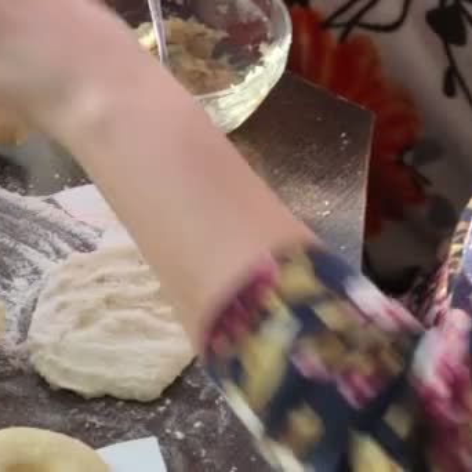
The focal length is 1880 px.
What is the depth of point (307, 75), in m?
1.461
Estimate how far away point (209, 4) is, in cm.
139.7
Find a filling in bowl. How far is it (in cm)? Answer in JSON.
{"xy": [191, 54], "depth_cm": 135.8}
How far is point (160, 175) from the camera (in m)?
0.863
